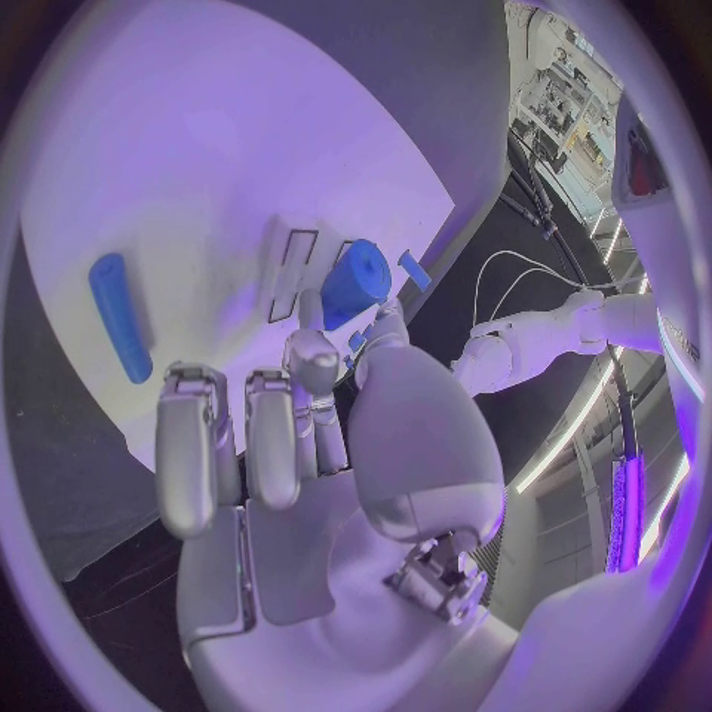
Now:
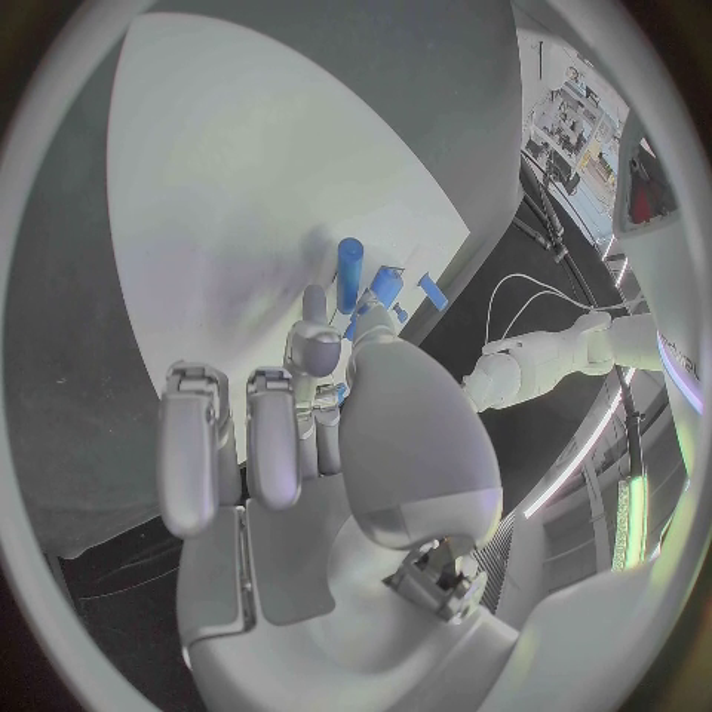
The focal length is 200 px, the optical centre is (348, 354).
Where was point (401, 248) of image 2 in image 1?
[374, 223]
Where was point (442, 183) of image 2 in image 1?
[421, 146]
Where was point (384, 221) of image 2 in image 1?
[350, 190]
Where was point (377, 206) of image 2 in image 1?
[338, 172]
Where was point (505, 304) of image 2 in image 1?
[493, 283]
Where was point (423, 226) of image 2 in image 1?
[400, 196]
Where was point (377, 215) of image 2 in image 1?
[339, 183]
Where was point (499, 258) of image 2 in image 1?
[485, 236]
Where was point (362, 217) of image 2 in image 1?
[319, 185]
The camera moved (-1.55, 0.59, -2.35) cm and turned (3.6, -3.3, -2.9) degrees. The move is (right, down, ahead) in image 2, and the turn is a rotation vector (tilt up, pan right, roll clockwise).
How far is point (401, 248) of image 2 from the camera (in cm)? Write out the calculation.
Same point in image 1: (374, 223)
Lens distortion: too large to triangulate
Depth ≈ 17.4 cm
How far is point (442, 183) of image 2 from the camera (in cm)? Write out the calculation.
Same point in image 1: (421, 146)
Lens distortion: too large to triangulate
Depth ≈ 14.5 cm
